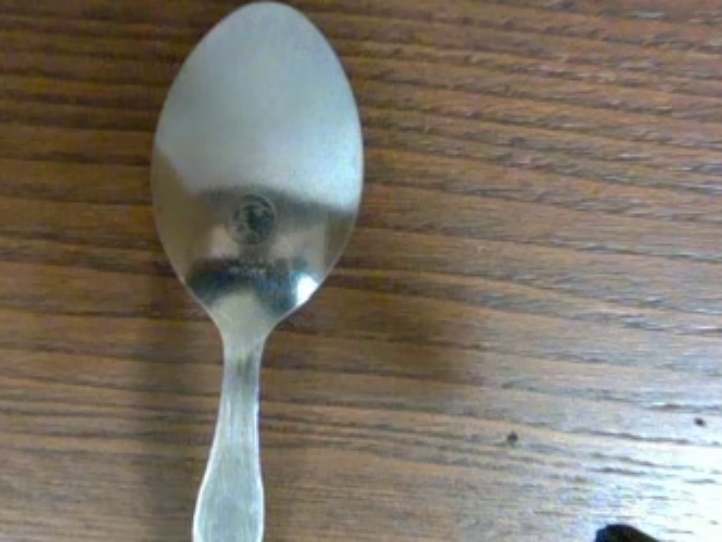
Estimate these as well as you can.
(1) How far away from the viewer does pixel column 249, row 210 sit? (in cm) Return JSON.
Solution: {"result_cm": 9.3}
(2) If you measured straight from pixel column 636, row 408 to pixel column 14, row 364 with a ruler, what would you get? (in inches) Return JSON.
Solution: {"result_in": 4.0}
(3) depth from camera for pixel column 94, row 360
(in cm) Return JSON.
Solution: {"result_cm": 10.8}
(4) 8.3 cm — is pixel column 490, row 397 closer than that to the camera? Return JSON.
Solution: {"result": false}
